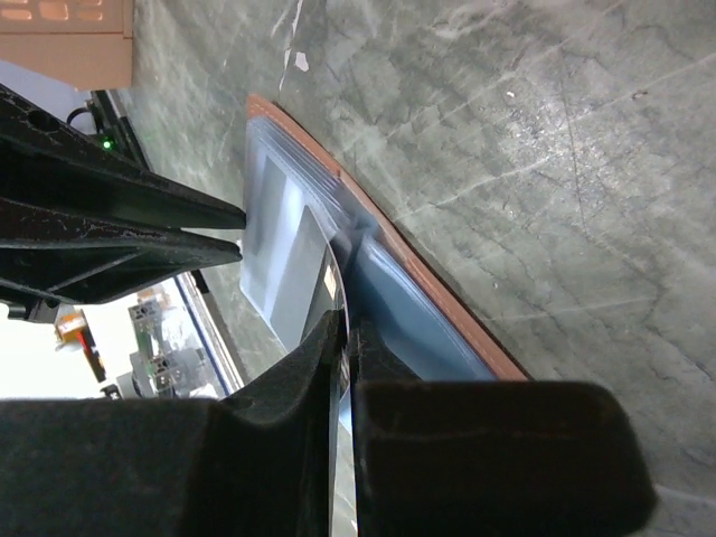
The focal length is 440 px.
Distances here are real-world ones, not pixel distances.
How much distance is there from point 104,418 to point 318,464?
0.040 m

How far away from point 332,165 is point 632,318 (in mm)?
106

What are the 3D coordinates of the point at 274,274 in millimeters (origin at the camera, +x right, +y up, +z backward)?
(-42, -4, -200)

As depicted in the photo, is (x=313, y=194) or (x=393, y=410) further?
(x=313, y=194)

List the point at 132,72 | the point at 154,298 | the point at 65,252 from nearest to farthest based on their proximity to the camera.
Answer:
1. the point at 65,252
2. the point at 132,72
3. the point at 154,298

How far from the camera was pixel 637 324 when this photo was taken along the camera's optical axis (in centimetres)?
8.7

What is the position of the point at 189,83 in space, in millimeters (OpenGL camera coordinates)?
(-104, 107, -256)

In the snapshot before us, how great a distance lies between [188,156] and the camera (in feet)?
0.997

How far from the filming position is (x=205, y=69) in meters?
0.230

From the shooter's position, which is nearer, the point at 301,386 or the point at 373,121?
the point at 301,386

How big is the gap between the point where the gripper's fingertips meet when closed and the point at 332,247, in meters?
0.026

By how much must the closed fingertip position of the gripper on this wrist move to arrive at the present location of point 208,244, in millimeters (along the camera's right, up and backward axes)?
(-61, 25, -29)

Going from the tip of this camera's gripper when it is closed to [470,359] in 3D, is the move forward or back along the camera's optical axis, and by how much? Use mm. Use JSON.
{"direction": "back", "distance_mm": 28}

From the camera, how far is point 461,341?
123mm

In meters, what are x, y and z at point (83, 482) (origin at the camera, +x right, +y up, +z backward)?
(-0.020, -0.015, -0.030)

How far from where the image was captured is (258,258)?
211 mm

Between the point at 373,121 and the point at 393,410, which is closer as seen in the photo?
the point at 393,410

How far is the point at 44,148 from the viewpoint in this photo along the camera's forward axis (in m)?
0.157

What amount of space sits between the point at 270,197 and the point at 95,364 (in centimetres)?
289.6

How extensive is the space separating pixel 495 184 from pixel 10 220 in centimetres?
15.6

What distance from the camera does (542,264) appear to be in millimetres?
100

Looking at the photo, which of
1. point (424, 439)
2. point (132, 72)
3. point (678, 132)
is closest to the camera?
point (424, 439)

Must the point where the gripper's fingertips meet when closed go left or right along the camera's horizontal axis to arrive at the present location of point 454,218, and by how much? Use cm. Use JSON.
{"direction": "right", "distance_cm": 2.7}

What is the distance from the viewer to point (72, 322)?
8.776 feet

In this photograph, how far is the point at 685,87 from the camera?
6.9cm

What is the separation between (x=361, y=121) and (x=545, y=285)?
0.075 metres

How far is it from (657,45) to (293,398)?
0.276ft
